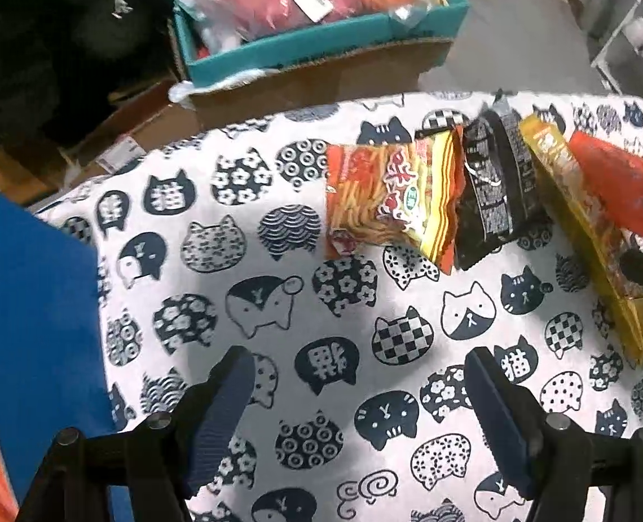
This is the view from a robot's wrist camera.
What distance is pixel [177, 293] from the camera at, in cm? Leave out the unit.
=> 20.3
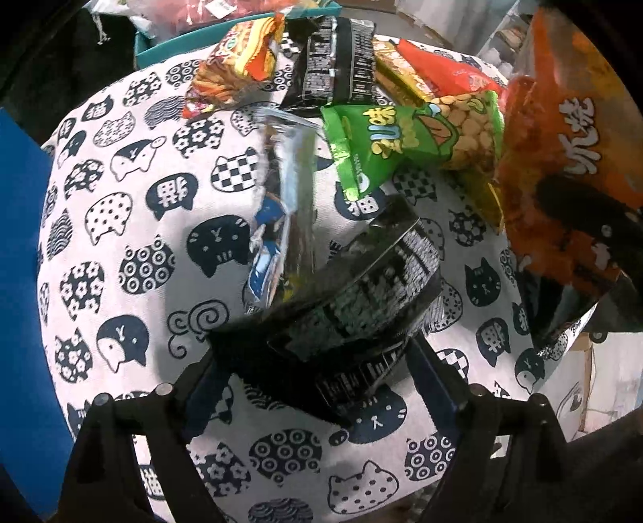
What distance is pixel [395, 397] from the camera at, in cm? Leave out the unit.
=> 12.9
